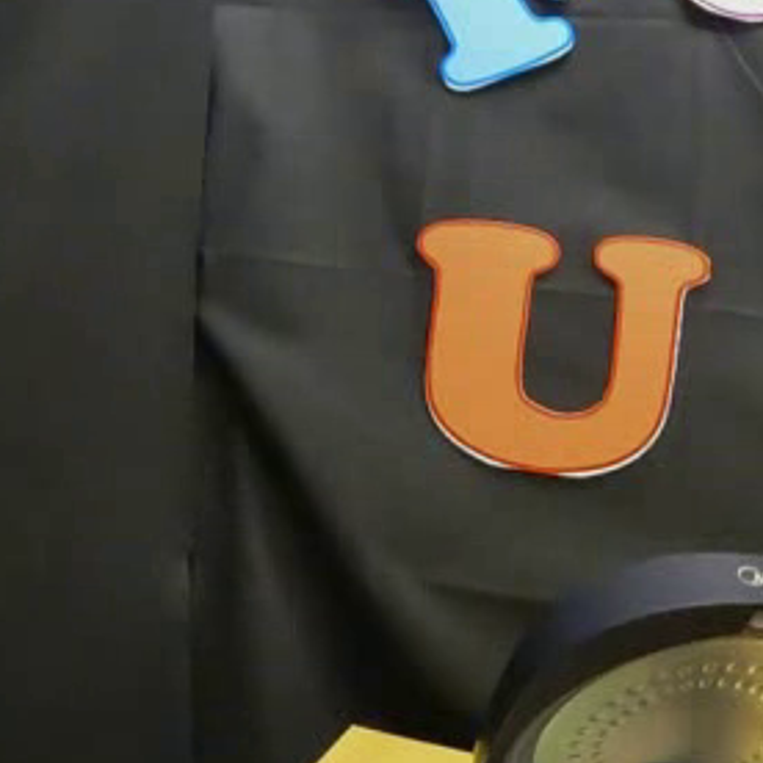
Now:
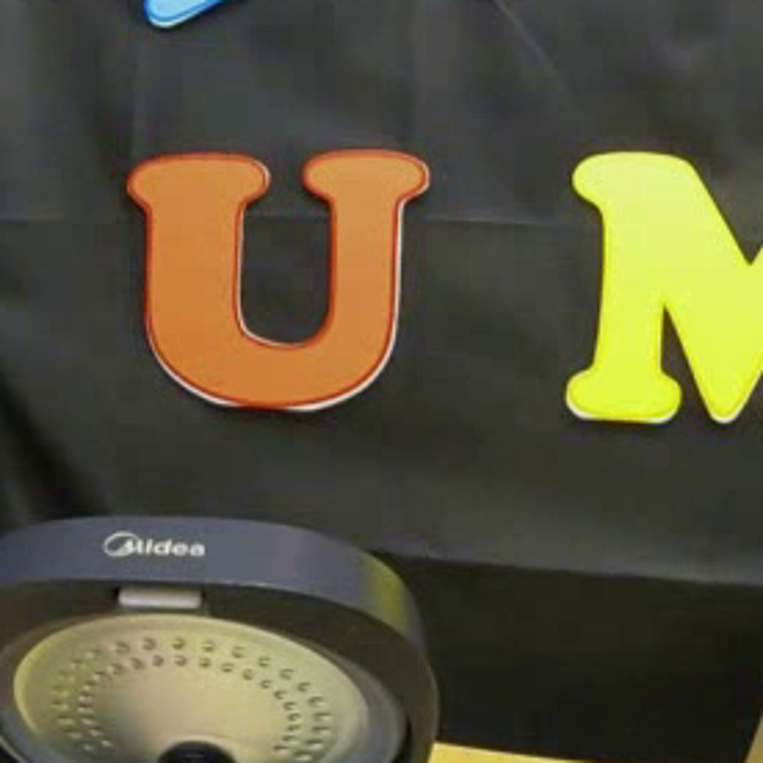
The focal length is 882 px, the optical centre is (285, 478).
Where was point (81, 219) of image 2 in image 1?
[362, 269]
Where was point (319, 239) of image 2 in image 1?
[604, 316]
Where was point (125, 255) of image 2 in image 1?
[408, 310]
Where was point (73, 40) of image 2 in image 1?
[361, 89]
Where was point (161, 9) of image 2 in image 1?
[458, 73]
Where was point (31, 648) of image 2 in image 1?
[616, 668]
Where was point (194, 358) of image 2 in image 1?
[472, 417]
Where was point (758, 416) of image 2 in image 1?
out of view
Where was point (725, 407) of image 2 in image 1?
out of view
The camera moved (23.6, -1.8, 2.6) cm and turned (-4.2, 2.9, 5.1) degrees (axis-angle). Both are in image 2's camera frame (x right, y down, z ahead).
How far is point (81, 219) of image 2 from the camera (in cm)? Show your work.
Match in image 1: (362, 269)
Lens distortion: too large to triangulate
Estimated depth ~ 90.7 cm
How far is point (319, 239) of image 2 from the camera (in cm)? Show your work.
Match in image 1: (604, 316)
Lens distortion: too large to triangulate
Estimated depth ~ 84.8 cm
